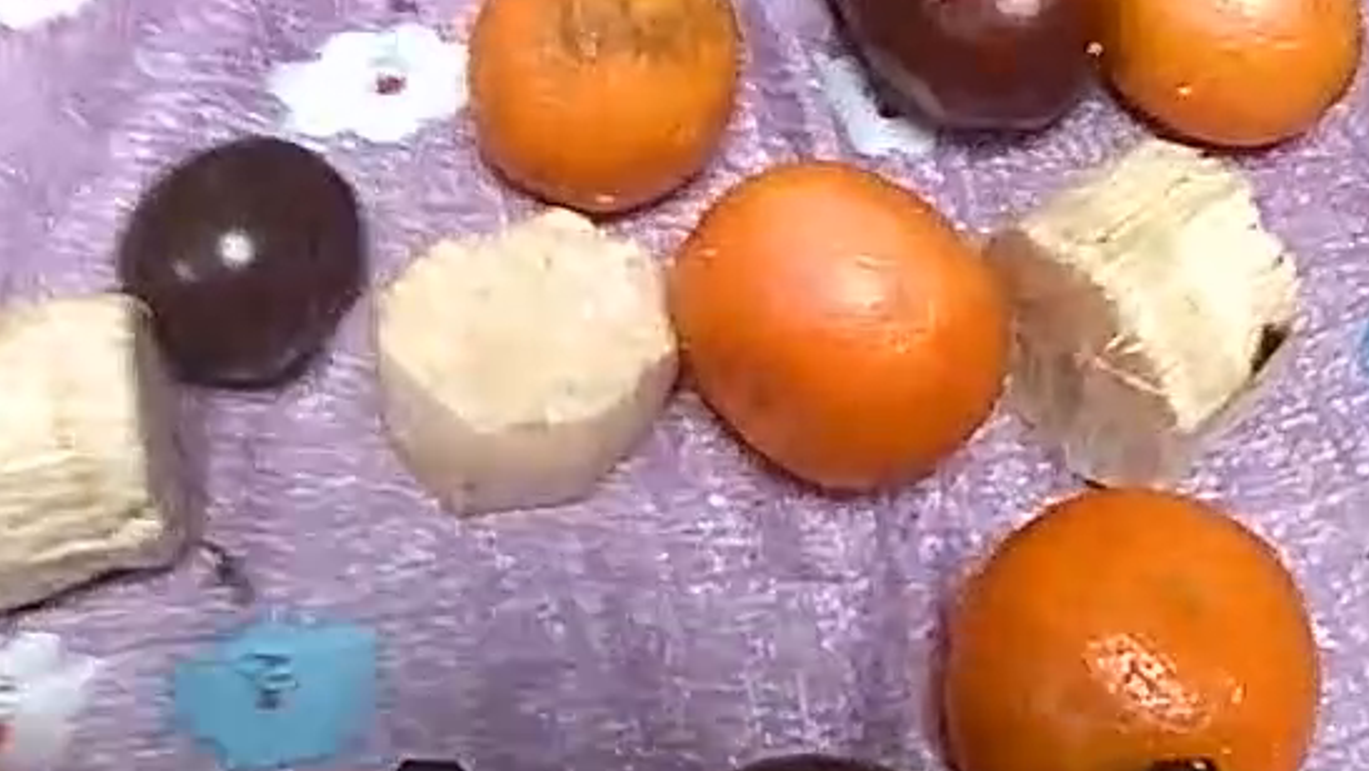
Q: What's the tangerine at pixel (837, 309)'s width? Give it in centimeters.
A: approximately 3.3 cm
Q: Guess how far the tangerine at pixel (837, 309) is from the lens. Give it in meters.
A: approximately 0.143 m
